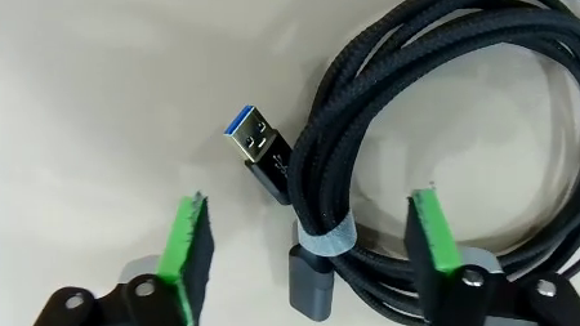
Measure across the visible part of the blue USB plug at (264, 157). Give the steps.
Real span ≈ 1.4 cm
Edges: (250, 169), (285, 140)
Apparent span = √((285 - 250)² + (169 - 140)²) = 45 px
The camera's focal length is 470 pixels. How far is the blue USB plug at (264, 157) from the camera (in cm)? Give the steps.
Distance from the camera = focal length × real span / apparent span = 470 × 1.4 / 45 = 14.6 cm
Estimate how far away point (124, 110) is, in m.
0.146
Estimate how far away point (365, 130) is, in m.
0.140
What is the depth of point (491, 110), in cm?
15.3
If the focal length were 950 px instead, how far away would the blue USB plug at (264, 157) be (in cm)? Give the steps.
Distance from the camera = focal length × real span / apparent span = 950 × 1.4 / 45 = 29.6 cm
